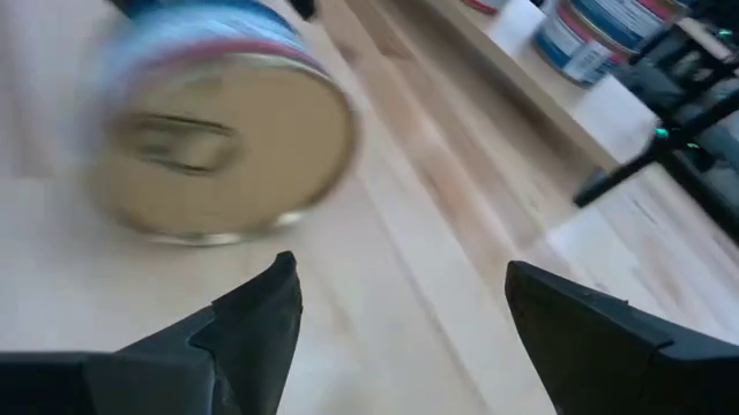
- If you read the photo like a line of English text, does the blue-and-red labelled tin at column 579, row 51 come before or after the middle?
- after
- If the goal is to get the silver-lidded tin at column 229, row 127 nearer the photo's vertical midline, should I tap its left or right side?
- left
